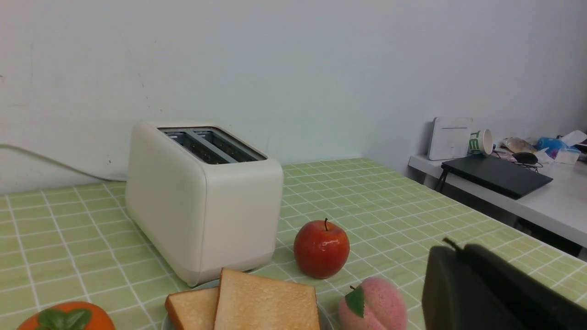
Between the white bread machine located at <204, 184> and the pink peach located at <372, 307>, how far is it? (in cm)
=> 23.1
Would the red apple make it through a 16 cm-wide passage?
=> Yes
